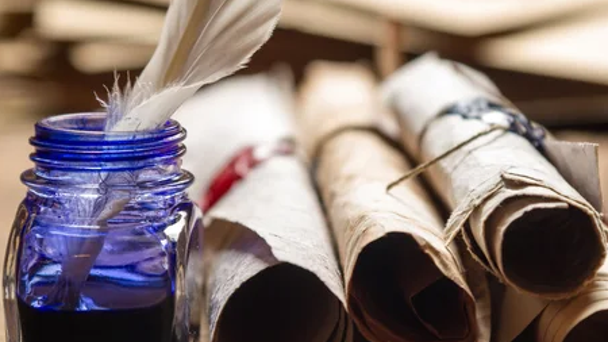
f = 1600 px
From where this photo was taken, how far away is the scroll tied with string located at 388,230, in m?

0.361 m

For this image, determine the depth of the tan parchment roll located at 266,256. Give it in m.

0.370 m

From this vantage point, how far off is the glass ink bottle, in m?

0.359 m

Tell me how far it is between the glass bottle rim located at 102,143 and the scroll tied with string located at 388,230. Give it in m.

0.067 m

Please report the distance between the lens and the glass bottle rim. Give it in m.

0.358 m

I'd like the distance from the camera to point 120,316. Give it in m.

0.360 m

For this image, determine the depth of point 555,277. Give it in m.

0.355 m

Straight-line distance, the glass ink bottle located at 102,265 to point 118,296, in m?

0.008 m

